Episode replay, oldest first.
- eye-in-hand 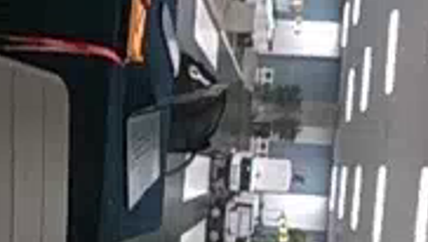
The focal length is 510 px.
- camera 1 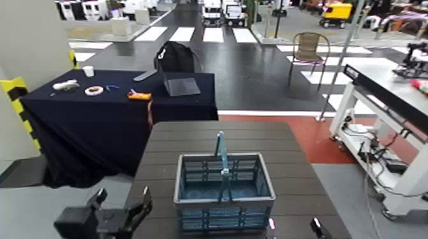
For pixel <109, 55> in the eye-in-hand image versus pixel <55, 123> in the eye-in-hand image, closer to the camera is pixel <55, 123> in the eye-in-hand image.
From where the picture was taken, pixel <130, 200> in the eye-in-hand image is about 1233 mm away.
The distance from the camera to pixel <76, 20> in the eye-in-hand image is 1129 mm.
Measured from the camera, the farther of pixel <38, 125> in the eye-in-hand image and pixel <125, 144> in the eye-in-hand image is pixel <125, 144> in the eye-in-hand image.
